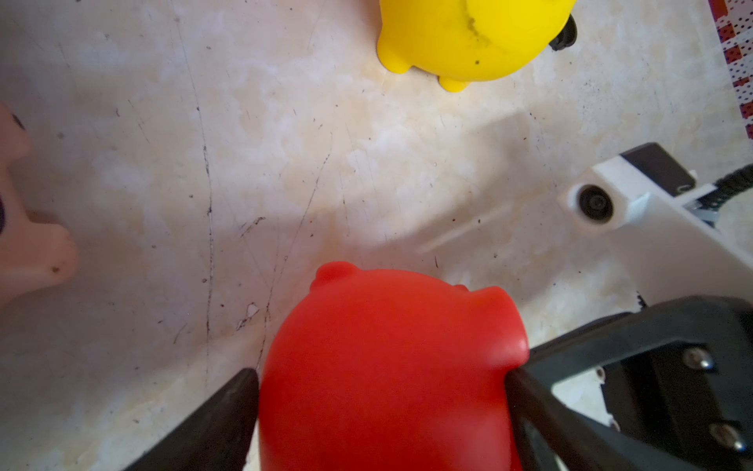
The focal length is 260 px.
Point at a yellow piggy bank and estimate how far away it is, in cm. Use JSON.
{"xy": [469, 41], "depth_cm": 14.1}
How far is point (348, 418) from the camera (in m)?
0.08
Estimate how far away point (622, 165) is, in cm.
13.1
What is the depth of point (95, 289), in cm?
12.8
